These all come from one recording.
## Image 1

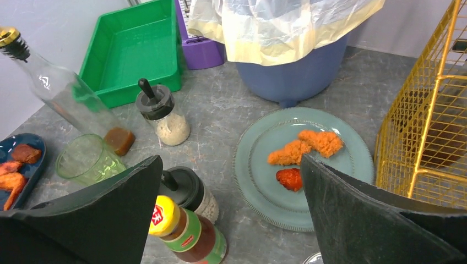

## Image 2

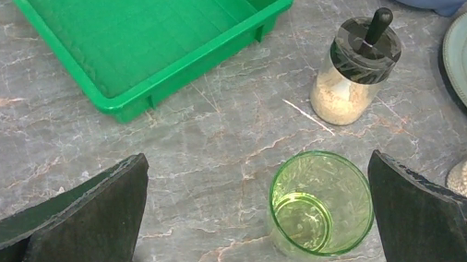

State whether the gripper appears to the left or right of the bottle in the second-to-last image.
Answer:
Right
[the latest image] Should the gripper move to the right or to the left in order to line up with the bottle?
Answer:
Right
